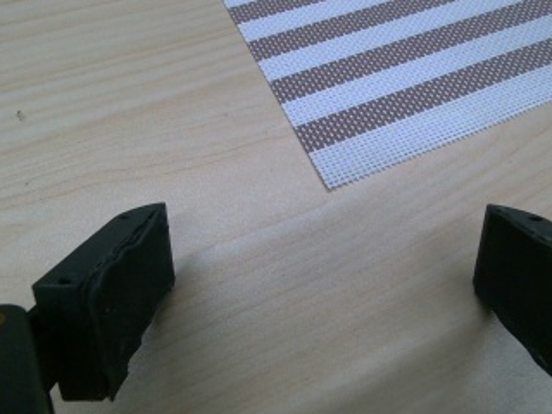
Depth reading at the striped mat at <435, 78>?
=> Looks like 13.4cm.
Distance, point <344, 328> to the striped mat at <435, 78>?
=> About 9.6cm, straight-line.
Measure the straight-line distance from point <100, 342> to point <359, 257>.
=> I'd say 6.7cm.
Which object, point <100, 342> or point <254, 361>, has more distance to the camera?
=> Point <254, 361> is deeper.
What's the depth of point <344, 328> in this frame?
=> It's roughly 9.6cm from the lens.
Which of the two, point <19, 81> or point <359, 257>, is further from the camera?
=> Point <19, 81> is the farther one.
